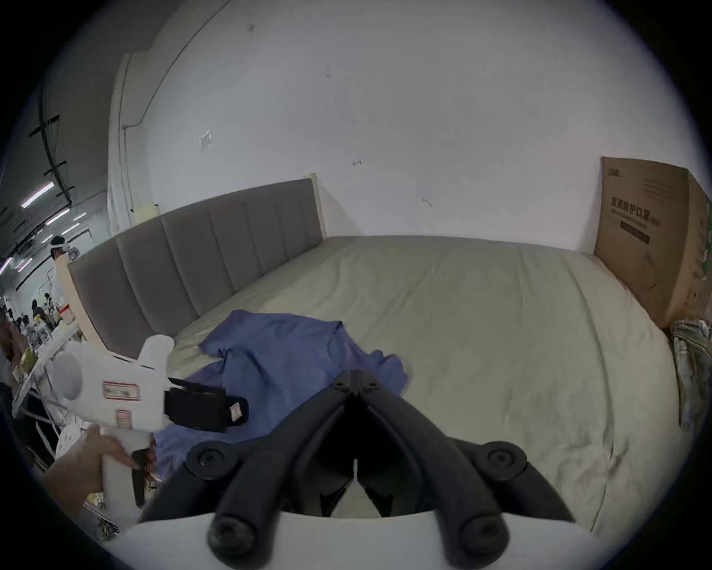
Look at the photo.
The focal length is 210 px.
How far into the scene is point (469,378), counting from the camera? Roughly is fine. Answer in a sentence.
Answer:
Point (469,378) has a depth from the camera of 281 millimetres.
Of point (217,276) and point (528,236), which has the smaller depth? Answer in a sentence.
Answer:
Looking at point (217,276) and point (528,236), what sits nearer the lens is point (217,276).
Say the depth of point (475,336). Roughly is fine. Answer in a sentence.
Answer:
Seen from the camera, point (475,336) lies at a depth of 356 millimetres.
Depth estimate for point (343,333), please. Roughly is fine. Answer in a sentence.
Answer:
Relative to the camera, point (343,333) sits at a depth of 423 millimetres.
